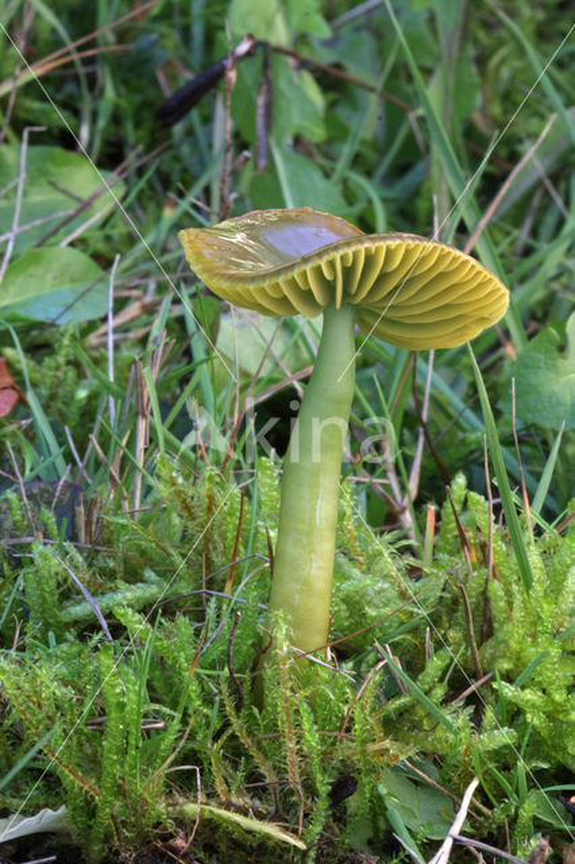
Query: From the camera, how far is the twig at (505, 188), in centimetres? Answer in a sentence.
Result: Relative to the camera, the twig at (505, 188) sits at a depth of 22.9 centimetres.
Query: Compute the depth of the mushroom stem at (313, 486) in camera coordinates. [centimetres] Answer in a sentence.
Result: The mushroom stem at (313, 486) has a depth from the camera of 15.6 centimetres.
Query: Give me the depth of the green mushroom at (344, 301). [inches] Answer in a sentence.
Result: Along the camera's viewing axis, the green mushroom at (344, 301) is 6.2 inches out.
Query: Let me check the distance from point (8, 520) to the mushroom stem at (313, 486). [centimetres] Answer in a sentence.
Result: The 3D distance between point (8, 520) and the mushroom stem at (313, 486) comes to 5.3 centimetres.
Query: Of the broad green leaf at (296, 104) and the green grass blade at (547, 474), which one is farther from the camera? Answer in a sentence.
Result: Between the green grass blade at (547, 474) and the broad green leaf at (296, 104), the object deeper in the scene is the broad green leaf.
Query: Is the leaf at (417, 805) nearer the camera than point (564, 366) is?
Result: Yep.
